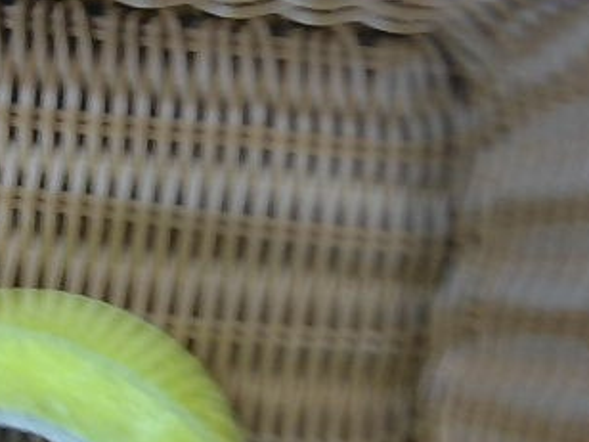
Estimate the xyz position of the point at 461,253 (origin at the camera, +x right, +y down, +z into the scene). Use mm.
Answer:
(45, 9, 245)

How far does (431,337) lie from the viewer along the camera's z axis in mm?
250

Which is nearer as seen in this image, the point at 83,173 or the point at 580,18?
the point at 580,18

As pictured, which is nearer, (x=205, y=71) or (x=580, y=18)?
(x=580, y=18)

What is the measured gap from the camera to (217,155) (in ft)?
0.784

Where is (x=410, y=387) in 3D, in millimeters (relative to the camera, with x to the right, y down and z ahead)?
(32, 46, 250)

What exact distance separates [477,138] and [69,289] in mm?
117

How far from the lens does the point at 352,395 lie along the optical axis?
24.8cm

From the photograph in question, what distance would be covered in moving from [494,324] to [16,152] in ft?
0.440

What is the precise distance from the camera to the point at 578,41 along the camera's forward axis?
0.705 ft

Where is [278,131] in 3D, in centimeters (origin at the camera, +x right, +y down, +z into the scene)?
(-0.4, -2.4, 24.1)

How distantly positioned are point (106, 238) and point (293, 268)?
52 mm

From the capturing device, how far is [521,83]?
230 millimetres

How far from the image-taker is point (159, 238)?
0.238m

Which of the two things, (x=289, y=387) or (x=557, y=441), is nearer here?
(x=557, y=441)

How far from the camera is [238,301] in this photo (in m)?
0.242

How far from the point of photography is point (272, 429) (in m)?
0.246

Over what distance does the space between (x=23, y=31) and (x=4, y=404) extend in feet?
0.338

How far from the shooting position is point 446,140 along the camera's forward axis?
0.247 meters

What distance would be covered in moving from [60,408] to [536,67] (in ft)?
0.460
